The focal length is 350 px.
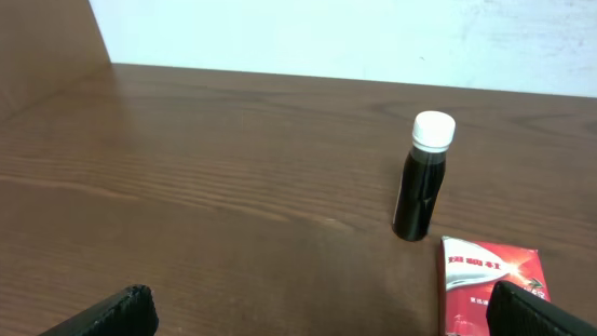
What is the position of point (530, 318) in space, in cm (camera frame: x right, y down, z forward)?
(5.1, 3.3, 7.3)

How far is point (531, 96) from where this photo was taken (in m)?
0.526

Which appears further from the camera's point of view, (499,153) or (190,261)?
(499,153)

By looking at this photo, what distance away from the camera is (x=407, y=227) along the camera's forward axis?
1.000 ft

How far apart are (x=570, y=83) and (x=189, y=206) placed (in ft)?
1.878

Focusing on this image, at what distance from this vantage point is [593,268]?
0.278 m

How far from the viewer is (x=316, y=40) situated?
572 millimetres

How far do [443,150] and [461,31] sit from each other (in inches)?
13.57

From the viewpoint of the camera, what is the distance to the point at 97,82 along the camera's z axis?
0.628 m

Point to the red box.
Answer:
(491, 295)

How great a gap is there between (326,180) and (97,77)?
1.654ft

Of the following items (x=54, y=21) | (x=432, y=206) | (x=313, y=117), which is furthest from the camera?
(x=54, y=21)

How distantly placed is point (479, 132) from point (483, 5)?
0.613 feet

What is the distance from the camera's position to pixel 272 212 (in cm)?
34.8

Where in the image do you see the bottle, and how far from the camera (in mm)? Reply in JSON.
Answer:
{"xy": [423, 176], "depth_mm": 268}

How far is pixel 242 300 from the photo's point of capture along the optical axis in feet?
0.887

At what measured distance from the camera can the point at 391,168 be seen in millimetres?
398

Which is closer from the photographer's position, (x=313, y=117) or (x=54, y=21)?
(x=313, y=117)

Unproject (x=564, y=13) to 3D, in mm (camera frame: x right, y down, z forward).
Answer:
(365, -212, 467)
